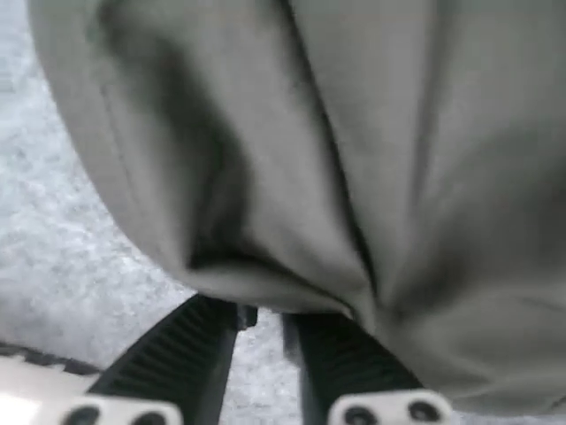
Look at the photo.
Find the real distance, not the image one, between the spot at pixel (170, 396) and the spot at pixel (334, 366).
35 millimetres.
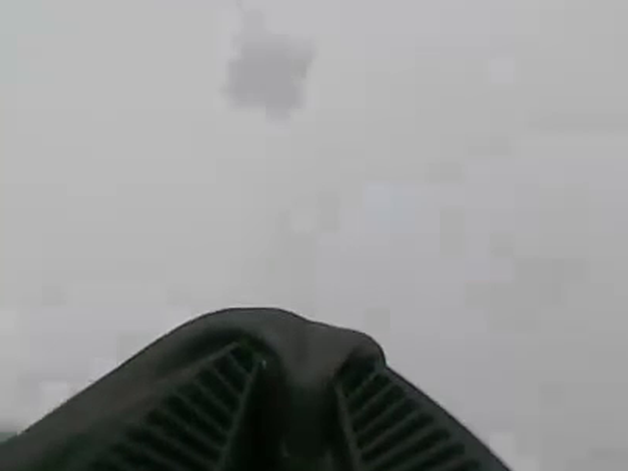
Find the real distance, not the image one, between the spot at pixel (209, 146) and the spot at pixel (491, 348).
303 millimetres.
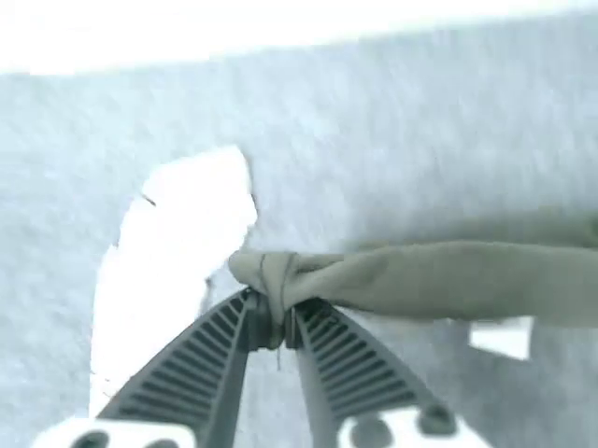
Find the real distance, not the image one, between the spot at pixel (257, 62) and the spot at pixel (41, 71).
260 millimetres.
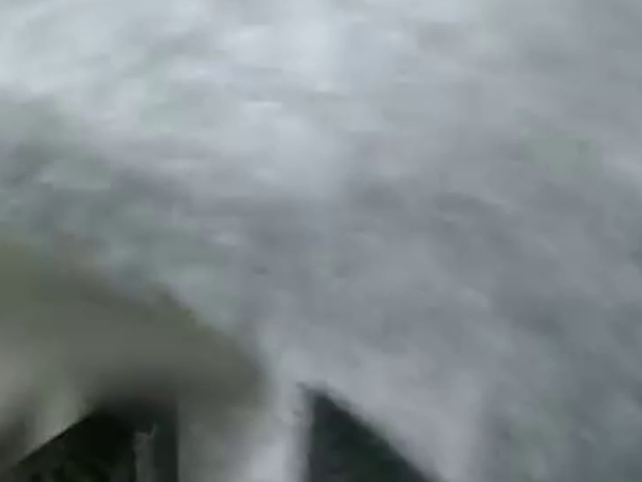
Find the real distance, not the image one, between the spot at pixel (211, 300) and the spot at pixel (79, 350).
26 millimetres.
